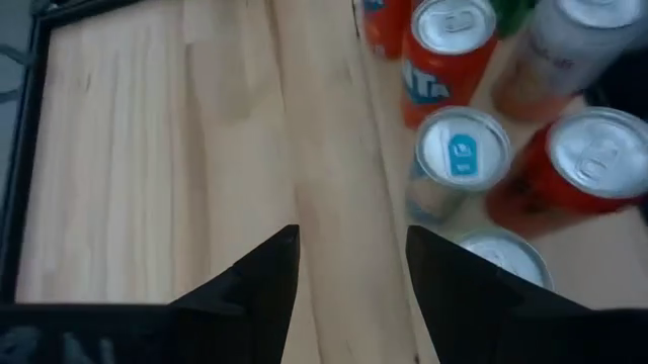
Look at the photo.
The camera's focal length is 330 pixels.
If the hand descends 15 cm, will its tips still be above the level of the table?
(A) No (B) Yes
(B) Yes
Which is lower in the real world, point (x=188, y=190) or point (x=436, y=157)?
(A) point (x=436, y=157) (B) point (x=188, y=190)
(B) point (x=188, y=190)
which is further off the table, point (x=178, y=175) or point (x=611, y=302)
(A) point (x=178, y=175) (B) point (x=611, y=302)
(B) point (x=611, y=302)
